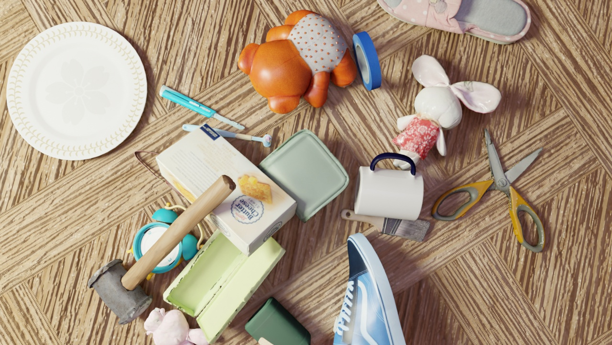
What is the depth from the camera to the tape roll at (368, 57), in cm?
72.3
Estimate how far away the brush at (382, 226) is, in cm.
74.2
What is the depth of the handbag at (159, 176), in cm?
74.8
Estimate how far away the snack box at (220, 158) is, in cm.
68.9
